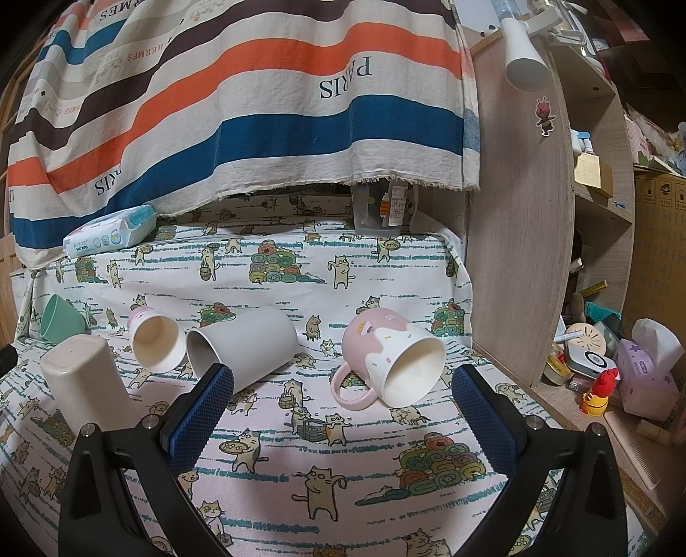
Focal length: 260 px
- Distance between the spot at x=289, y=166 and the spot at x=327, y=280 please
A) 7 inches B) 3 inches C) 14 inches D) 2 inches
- A
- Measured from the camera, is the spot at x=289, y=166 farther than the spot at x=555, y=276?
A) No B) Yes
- B
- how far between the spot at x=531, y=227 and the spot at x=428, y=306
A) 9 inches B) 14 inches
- A
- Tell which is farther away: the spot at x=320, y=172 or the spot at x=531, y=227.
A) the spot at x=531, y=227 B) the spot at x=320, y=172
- B
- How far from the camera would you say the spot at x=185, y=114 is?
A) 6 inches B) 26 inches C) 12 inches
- C
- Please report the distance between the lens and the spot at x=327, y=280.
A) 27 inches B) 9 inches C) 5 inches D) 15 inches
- D
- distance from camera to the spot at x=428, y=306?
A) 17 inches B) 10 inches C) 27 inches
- A
